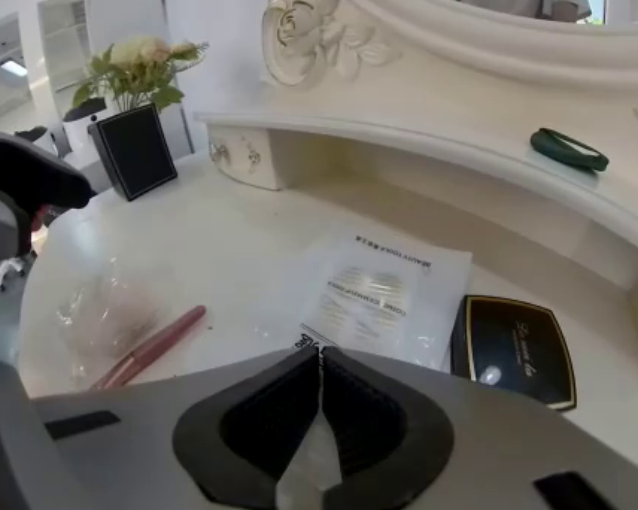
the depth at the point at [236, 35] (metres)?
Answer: 0.314 metres
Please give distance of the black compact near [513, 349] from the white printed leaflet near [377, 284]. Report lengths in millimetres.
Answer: 88 millimetres
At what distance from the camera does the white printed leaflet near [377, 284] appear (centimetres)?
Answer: 14.8 centimetres
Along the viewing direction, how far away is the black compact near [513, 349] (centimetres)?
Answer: 8.7 centimetres
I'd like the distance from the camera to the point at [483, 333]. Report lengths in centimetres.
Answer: 9.7 centimetres
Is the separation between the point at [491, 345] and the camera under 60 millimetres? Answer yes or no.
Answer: no
